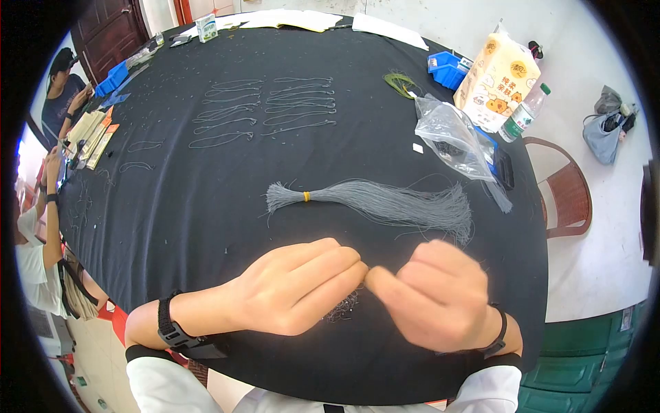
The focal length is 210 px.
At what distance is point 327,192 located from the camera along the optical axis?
11.52 inches

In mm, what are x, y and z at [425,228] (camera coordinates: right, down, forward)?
(135, 24, 301)

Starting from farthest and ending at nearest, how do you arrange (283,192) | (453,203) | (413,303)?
1. (453,203)
2. (283,192)
3. (413,303)

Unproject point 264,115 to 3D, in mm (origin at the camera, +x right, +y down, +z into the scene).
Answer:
(-128, -173, 335)

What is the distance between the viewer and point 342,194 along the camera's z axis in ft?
0.975

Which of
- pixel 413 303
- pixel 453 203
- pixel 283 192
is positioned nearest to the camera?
pixel 413 303

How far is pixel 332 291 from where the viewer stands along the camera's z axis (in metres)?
0.116

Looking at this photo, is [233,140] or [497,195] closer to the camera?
[233,140]

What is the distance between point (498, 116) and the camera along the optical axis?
0.368 m

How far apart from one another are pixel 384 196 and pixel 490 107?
1.247ft

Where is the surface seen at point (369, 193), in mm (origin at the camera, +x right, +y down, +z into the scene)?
(49, -27, 305)

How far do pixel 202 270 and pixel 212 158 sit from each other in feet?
0.578

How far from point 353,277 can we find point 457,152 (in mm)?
374

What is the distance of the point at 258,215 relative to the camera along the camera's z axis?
272 millimetres

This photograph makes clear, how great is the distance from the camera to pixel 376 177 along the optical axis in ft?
1.051

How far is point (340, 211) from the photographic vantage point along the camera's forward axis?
0.290 m

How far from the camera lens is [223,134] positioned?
0.309 m

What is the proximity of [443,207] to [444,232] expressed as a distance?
1.62 inches

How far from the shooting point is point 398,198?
308 millimetres

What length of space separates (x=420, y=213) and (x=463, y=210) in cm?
9.0

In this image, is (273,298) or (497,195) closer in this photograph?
(273,298)

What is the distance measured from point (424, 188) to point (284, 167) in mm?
225
